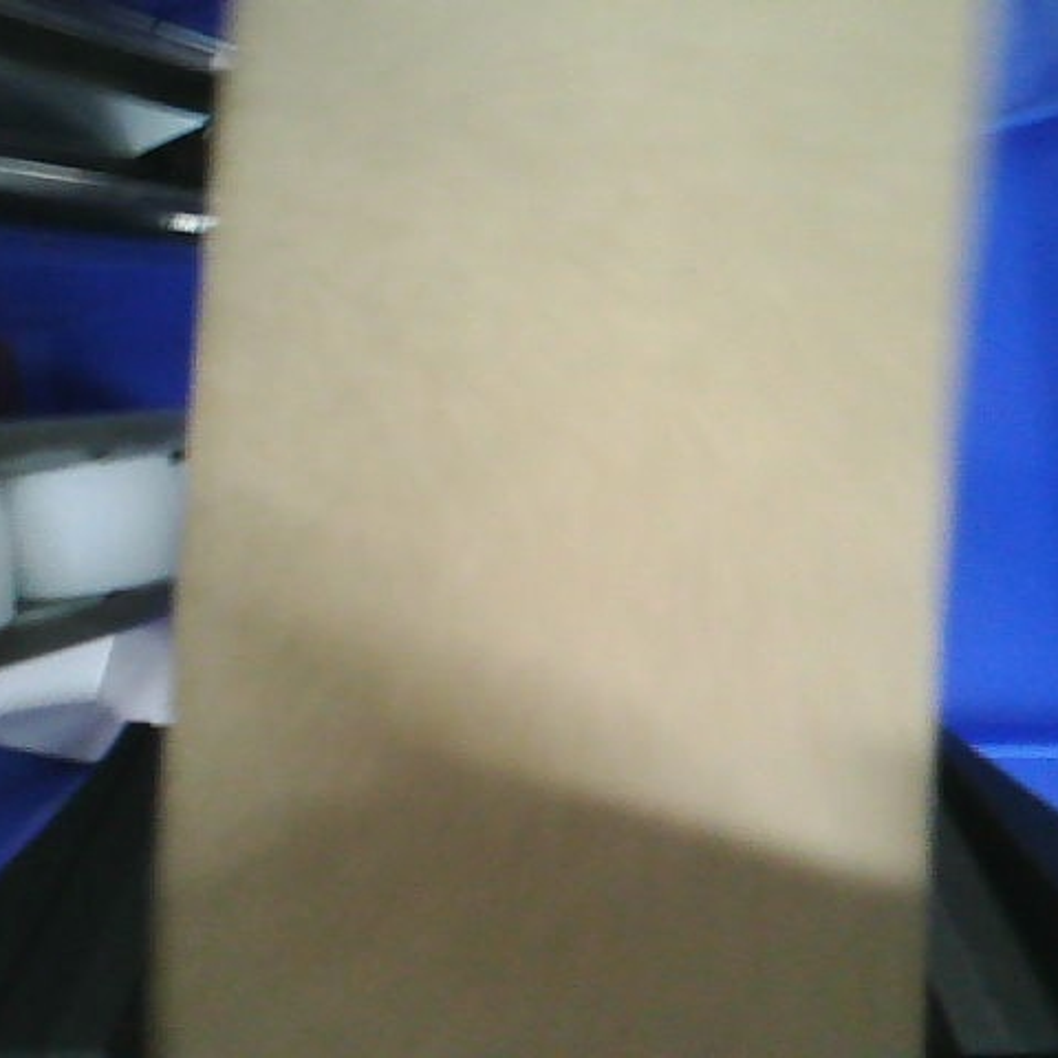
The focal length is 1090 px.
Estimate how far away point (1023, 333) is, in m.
0.248
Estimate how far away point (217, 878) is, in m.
0.077
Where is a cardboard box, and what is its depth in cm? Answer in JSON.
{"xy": [565, 441], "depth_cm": 7.7}
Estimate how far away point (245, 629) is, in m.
0.080
